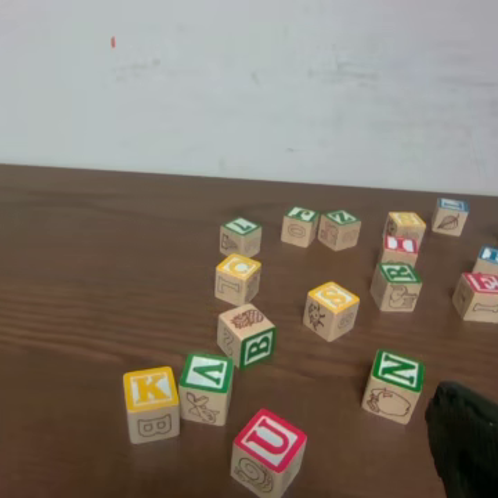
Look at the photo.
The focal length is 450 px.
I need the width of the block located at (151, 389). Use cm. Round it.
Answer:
Around 3 cm.
